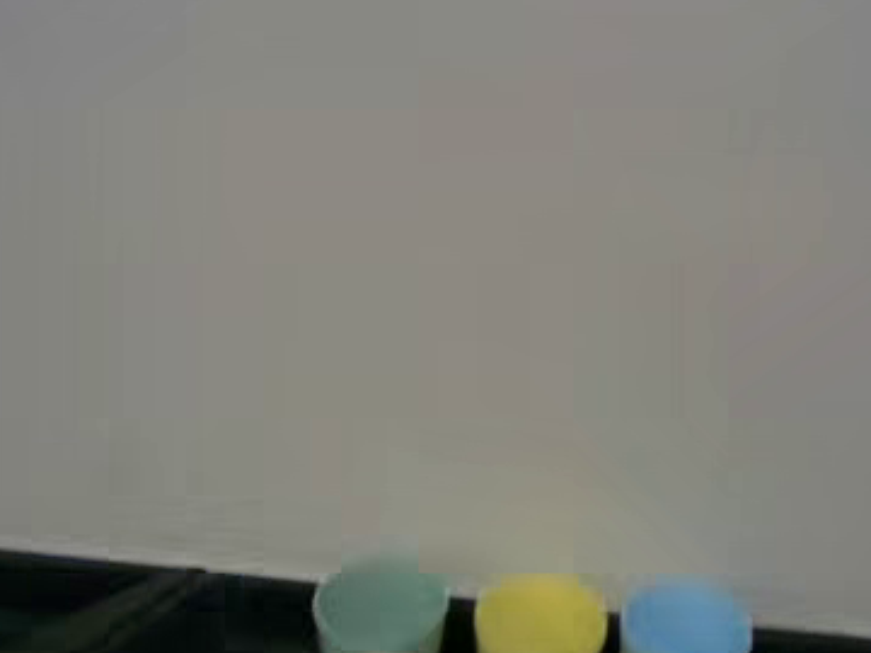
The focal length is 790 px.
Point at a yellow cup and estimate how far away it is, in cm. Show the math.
Location: (538, 610)
Endpoints: (474, 628), (605, 635)
Span in the image = sqrt((605 - 474)**2 + (635 - 628)**2) = 131 px
True span ~ 7.4 cm
Depth = focal length * true span / span in the image = 790 * 7.4 / 131 = 44.6 cm
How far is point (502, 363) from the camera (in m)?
0.450
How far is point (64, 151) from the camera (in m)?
0.424
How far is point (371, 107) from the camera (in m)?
0.407
